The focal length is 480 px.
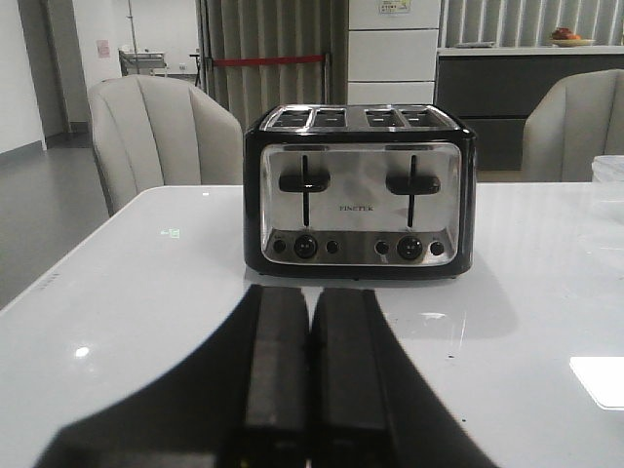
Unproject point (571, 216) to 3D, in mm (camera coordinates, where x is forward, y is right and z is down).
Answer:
(751, 403, 7)

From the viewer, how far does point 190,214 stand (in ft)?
2.592

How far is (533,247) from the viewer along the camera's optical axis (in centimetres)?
64.6

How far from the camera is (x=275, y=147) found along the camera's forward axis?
0.508 meters

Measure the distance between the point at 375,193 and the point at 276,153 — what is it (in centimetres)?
11.6

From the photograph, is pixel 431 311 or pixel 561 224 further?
pixel 561 224

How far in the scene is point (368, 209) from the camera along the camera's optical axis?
0.527 meters

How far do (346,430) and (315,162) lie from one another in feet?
1.465

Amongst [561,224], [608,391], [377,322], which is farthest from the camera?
[561,224]

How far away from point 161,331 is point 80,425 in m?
0.430

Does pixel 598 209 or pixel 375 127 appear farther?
pixel 598 209

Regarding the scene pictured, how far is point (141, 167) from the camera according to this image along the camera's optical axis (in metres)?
1.573

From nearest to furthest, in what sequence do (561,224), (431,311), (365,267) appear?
1. (431,311)
2. (365,267)
3. (561,224)

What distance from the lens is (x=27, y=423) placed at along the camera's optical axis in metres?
0.358

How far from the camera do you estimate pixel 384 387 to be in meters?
0.081

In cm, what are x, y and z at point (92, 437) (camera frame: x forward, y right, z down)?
(6.3, -2.9, 2.9)

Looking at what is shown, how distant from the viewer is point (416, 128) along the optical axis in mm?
511

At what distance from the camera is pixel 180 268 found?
23.69 inches

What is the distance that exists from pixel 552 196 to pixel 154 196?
0.714 metres

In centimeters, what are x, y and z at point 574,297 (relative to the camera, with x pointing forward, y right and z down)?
(52.0, 28.2, 9.2)

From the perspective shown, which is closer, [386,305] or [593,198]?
[386,305]

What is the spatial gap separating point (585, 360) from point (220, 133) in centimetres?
142.6

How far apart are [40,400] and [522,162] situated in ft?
5.303
